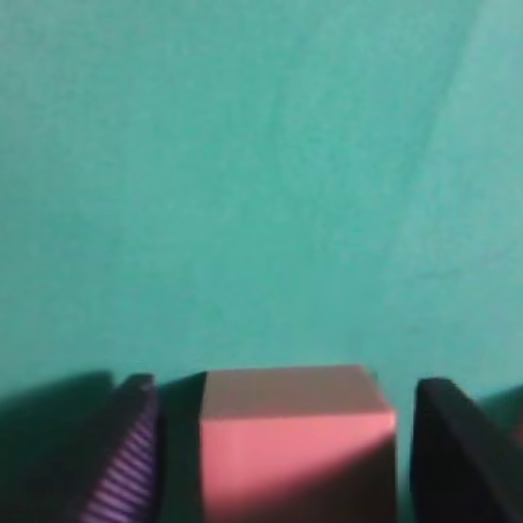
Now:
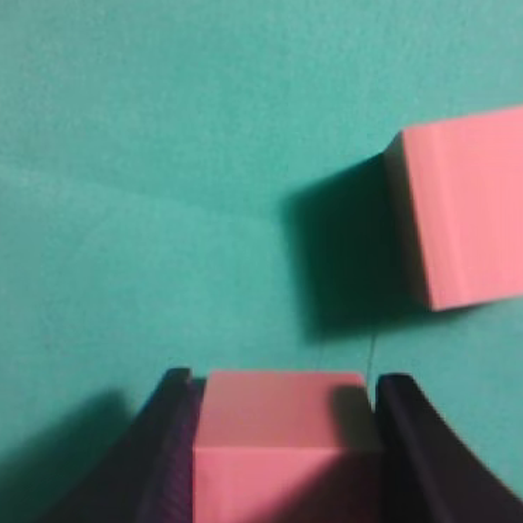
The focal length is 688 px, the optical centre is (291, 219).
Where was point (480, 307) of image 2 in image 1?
out of view
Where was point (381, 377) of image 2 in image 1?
on the gripper
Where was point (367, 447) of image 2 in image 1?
on the gripper
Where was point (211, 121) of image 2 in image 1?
[18, 313]
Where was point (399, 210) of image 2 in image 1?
hidden
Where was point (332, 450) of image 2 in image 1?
moved
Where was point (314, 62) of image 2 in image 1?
[144, 265]
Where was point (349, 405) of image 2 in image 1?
on the gripper
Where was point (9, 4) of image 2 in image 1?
out of view
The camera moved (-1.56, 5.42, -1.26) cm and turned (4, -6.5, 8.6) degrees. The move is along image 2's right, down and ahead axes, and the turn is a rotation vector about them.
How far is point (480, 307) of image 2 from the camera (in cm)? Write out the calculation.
In image 1: out of view, so can't triangulate
Depth ≈ 14.3 cm
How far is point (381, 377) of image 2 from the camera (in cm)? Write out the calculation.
In image 1: it moves with the camera, so can't triangulate
Depth ≈ 11.5 cm
